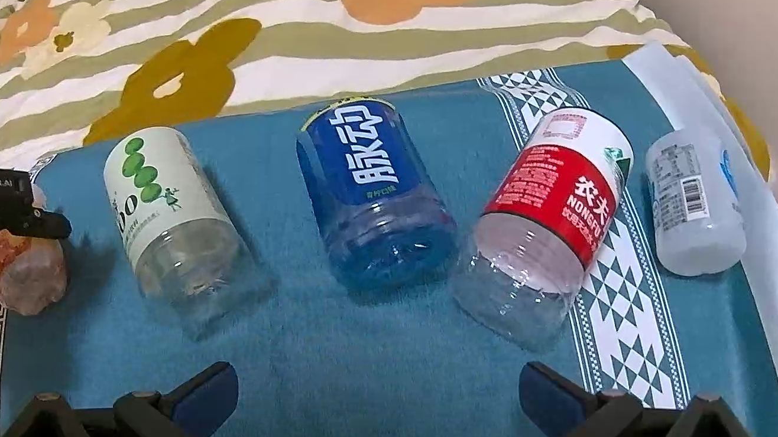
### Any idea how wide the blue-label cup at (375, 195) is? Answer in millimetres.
58 millimetres

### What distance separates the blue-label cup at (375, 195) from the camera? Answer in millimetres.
196 millimetres

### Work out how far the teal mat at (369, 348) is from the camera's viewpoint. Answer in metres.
0.230 metres

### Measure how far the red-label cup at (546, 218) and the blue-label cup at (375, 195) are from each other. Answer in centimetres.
7.8 centimetres

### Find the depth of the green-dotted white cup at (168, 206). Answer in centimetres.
20.1 centimetres

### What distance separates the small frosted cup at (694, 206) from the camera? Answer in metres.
0.193 metres

